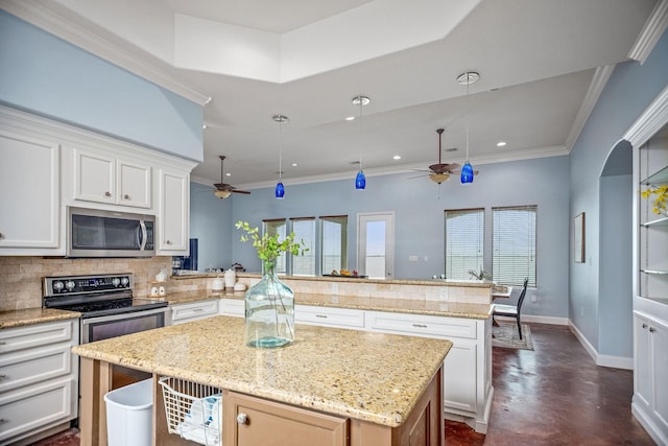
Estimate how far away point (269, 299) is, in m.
1.59
